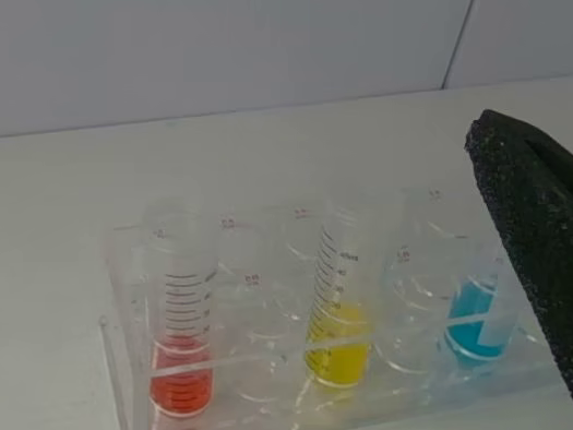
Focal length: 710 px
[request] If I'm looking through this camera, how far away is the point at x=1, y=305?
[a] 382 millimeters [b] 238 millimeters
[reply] a
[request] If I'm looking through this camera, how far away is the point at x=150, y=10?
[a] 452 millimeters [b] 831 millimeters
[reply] a
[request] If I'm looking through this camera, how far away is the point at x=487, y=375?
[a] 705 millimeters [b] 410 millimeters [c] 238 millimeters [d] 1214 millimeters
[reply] b
